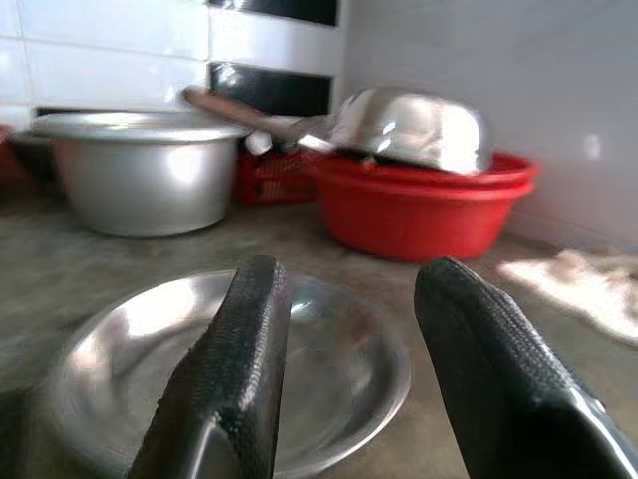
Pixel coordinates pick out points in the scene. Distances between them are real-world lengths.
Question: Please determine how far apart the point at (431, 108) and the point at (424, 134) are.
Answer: 3.3cm.

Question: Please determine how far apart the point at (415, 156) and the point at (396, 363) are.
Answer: 23.5cm.

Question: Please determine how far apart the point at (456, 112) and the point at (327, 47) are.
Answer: 51.6cm.

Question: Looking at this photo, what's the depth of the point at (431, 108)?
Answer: 42.7cm.

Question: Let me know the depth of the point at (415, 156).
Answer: 39.6cm.

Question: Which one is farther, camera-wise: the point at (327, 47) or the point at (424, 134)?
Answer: The point at (327, 47).

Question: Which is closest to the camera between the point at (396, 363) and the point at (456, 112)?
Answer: The point at (396, 363).

